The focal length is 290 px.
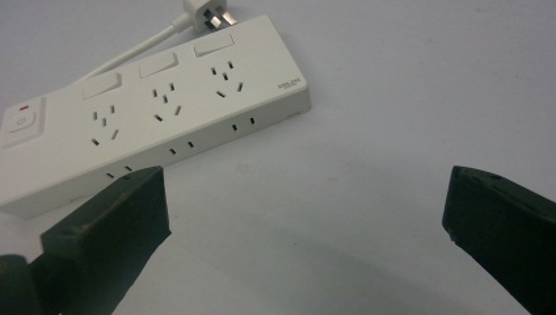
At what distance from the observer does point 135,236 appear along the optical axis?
7.4cm

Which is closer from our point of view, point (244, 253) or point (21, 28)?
point (244, 253)

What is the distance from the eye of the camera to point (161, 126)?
181 mm

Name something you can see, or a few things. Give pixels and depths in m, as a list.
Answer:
- plug [207, 16]: 0.241 m

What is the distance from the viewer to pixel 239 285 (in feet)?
0.499

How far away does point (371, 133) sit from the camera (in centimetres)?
18.5

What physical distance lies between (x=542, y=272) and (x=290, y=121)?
0.152 metres

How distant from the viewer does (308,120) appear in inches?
7.74

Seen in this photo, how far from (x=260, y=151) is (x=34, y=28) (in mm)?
306

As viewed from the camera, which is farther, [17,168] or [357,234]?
[17,168]

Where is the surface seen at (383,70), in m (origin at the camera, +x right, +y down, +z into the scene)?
(0.078, -0.065, 0.209)

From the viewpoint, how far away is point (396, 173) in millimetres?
170

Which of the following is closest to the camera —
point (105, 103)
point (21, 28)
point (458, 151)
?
point (458, 151)

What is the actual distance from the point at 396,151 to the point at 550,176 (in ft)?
0.266

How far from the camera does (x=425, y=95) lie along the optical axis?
0.635 feet

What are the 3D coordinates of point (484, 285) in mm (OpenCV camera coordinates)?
(101, 62, 137)

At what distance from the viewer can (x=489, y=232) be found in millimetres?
75

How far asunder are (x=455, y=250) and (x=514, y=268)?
8.6 cm
